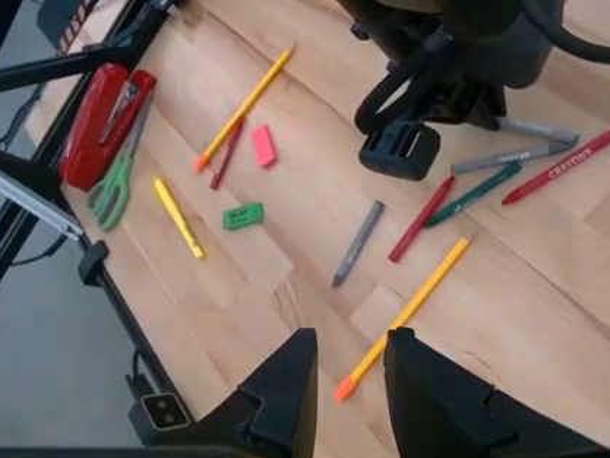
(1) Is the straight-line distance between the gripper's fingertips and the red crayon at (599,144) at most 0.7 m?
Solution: yes
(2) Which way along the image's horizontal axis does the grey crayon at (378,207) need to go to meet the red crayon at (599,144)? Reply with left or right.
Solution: right
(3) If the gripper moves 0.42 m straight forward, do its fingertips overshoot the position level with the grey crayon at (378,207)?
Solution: yes
